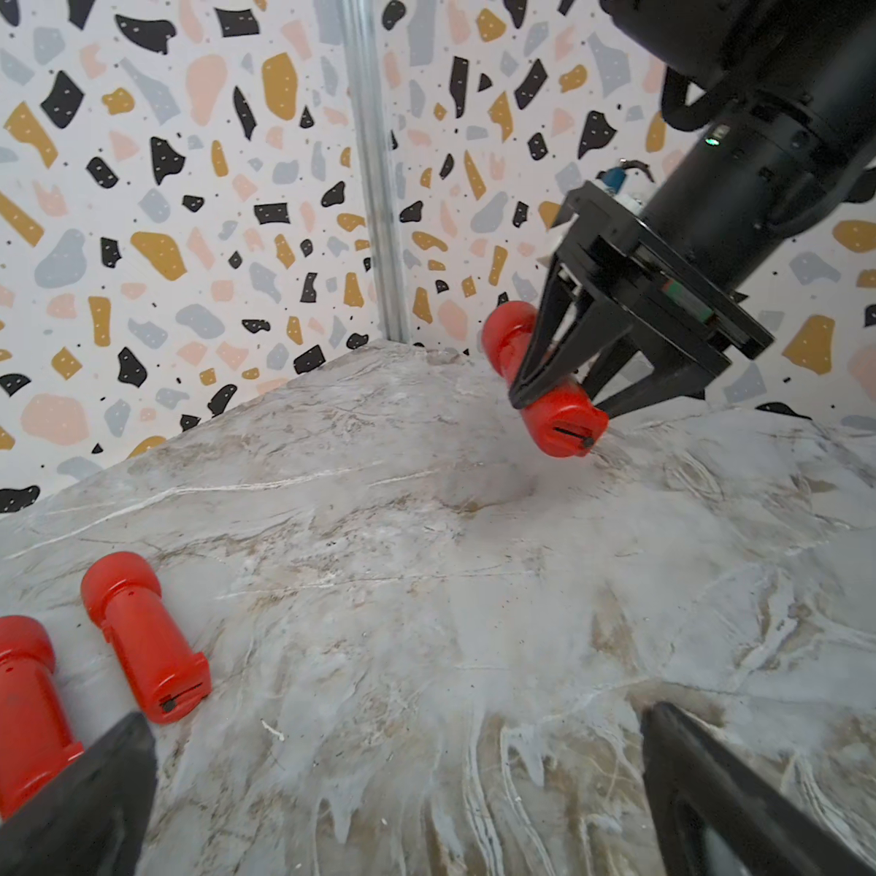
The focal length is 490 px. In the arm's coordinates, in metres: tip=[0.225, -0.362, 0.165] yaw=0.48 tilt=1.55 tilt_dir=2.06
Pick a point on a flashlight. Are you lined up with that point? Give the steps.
Flashlight: at (567, 429)
Where the gripper would land, going straight down: below the image
Error right in the image ≈ 0.087 m
Error up in the image ≈ 0.178 m
Image right, in the arm's axes = (cos(yaw), sin(yaw)) = (cos(0.48), sin(0.48)) = (0.887, 0.462)
Image up, in the arm's axes = (-sin(yaw), cos(yaw)) = (-0.462, 0.887)
Move = error right × image right + error up × image up = 0.087 × (0.887, 0.462) + 0.178 × (-0.462, 0.887) = (-0.005, 0.198) m
Goal = tip + move = (0.225, -0.362) + (-0.005, 0.198) = (0.220, -0.164) m
Distance to move = √((-0.005)² + 0.198²) = 0.198 m
Lined up (within 0.02 m)? 0.198 ≥ 0.02, so no
